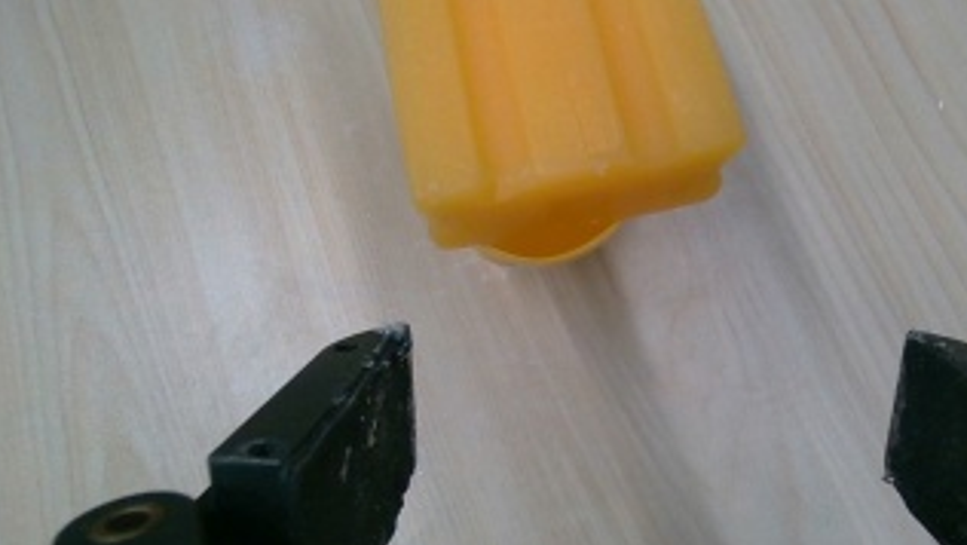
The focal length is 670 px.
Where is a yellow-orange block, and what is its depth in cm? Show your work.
Pixel: (570, 133)
Edges: (399, 115), (720, 65)
Size in the image = √((720 - 399)² + (115 - 65)²) = 325 px
Physical size ≈ 7.0 cm
Depth = focal length · physical size / size in the image = 670 · 7.0 / 325 = 14.4 cm
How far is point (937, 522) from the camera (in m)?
0.088
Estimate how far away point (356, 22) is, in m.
0.244
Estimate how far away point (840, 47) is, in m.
0.247
